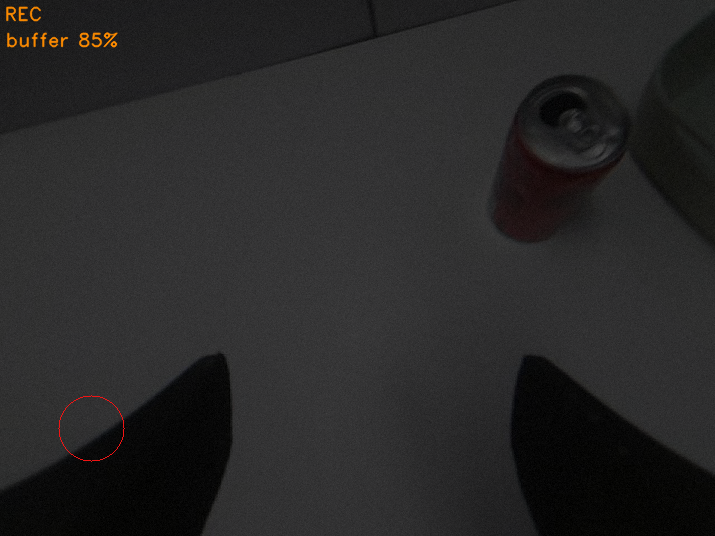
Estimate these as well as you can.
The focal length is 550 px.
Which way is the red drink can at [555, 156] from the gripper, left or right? Right.
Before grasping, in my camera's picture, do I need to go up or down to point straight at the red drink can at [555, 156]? Up.
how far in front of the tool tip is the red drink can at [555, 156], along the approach Around 16.7 cm.
